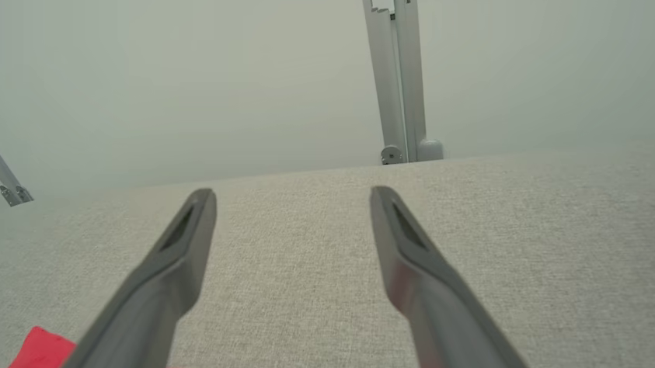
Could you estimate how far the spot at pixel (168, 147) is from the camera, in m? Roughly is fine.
0.79
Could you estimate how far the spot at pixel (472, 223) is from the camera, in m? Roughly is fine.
0.30
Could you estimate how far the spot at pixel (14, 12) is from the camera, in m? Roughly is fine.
0.66
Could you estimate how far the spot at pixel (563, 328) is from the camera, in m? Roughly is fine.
0.22
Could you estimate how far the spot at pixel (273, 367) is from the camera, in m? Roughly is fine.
0.23
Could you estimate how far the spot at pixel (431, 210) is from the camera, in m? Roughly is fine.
0.33
